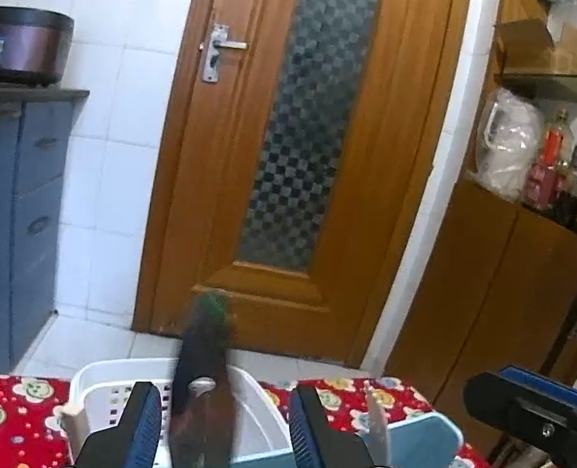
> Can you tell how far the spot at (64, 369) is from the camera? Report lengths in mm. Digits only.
1152
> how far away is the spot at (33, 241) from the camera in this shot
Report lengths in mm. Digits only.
1086
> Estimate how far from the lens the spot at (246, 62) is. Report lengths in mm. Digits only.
1252
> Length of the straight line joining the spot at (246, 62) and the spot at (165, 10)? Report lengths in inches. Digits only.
11.8
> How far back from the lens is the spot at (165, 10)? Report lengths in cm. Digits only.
118.2
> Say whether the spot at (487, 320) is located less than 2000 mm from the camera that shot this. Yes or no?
Yes.
